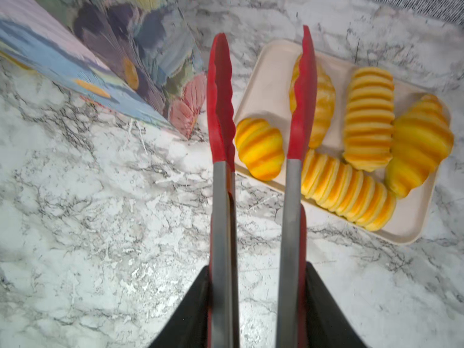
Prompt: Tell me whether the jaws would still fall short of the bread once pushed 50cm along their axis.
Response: no

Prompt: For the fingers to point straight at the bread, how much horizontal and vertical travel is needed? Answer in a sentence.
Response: The in-plane displacement between the gripper axis and the bread amounts to 15.4cm to the right and 0.9cm up.

